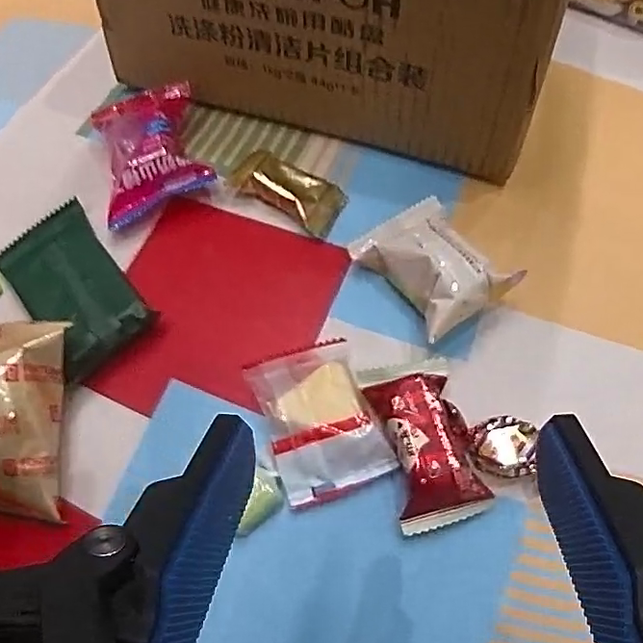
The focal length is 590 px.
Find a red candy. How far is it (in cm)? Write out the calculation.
Location: (431, 446)
Endpoints: (403, 375), (451, 524)
Span in the image = √((451 - 403)² + (524 - 375)²) = 157 px
Physical span ≈ 5.9 cm
Distance = focal length · physical span / span in the image = 590 · 5.9 / 157 = 22.2 cm
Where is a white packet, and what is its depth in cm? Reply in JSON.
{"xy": [436, 272], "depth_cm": 23.4}
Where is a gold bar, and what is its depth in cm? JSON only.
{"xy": [287, 188], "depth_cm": 27.2}
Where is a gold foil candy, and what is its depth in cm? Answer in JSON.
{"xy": [508, 446], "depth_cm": 21.1}
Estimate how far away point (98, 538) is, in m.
0.07
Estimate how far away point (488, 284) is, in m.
0.23
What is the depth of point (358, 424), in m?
0.21
